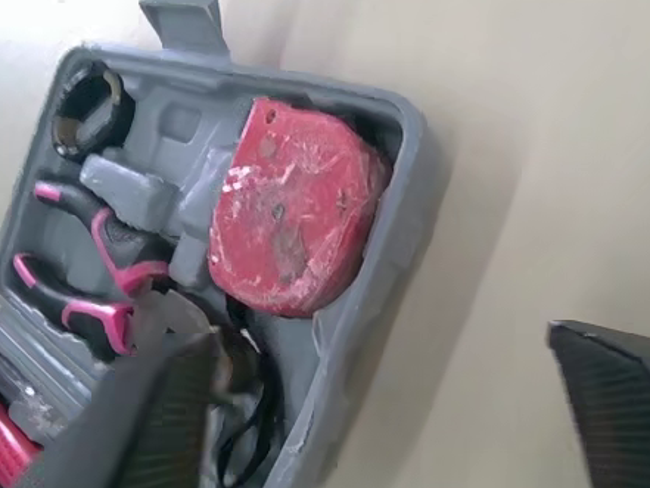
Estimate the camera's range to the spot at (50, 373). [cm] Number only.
23.6

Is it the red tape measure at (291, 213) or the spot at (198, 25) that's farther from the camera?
spot at (198, 25)

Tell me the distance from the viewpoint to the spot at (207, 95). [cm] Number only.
21.3

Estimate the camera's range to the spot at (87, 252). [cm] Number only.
25.3

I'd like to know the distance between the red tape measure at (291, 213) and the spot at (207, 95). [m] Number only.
0.073

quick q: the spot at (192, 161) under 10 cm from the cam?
no

